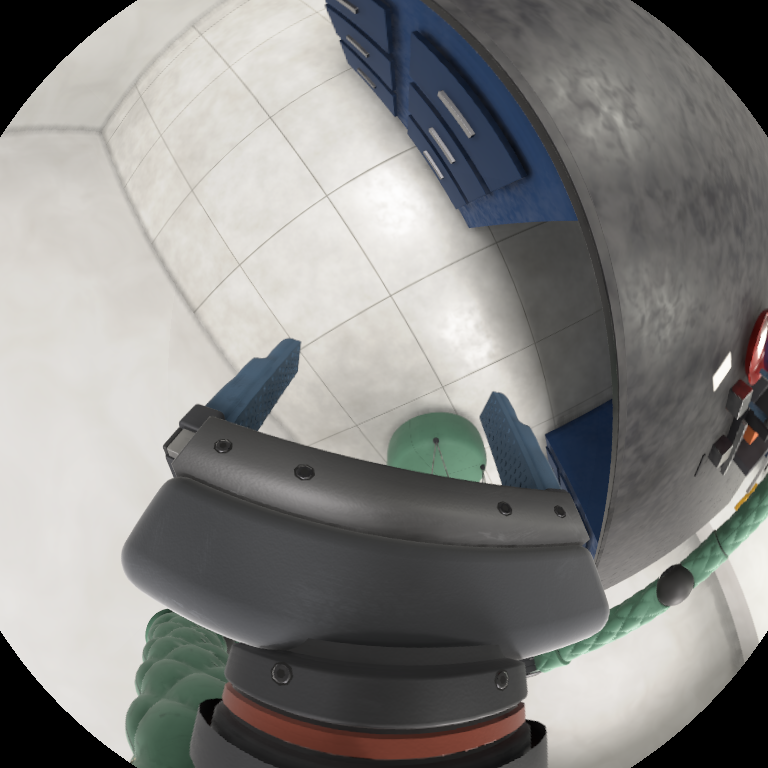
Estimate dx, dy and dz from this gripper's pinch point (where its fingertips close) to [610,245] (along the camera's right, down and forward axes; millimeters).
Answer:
(281, -174, 81)

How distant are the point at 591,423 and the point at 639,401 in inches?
46.52

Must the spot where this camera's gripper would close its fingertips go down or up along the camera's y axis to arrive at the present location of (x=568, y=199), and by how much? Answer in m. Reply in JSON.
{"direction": "up", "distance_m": 0.269}

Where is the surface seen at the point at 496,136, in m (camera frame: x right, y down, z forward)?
(0.186, -0.409, 0.296)

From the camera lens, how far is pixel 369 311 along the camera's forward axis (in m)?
1.14

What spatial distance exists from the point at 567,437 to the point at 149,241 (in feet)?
8.41

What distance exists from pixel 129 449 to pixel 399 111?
1.54 m

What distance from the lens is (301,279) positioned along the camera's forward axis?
108.4 centimetres

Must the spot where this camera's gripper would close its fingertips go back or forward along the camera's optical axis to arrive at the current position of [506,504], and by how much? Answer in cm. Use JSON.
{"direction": "back", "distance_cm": 9.1}

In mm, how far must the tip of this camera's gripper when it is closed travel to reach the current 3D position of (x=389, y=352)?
1090

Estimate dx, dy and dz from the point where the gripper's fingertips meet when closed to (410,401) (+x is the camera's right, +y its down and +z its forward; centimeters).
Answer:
(12.5, 8.8, 120.5)

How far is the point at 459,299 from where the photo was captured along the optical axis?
1.09 metres

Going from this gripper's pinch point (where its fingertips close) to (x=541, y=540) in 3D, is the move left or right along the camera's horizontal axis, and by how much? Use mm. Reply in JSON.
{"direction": "right", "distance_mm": 33}

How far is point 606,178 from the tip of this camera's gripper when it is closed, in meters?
0.37

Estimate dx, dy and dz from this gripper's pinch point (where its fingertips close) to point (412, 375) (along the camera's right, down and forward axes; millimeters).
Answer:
(127, -38, 1131)

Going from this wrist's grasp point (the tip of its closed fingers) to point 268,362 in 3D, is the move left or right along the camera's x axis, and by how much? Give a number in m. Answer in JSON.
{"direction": "left", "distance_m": 0.058}

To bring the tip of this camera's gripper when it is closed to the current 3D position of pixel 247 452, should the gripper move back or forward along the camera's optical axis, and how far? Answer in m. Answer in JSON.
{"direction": "back", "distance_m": 0.096}

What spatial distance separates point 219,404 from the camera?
0.08 meters

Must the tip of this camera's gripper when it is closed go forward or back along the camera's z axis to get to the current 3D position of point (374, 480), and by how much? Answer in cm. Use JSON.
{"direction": "back", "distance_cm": 9.2}

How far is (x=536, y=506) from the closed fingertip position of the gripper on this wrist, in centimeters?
10.3
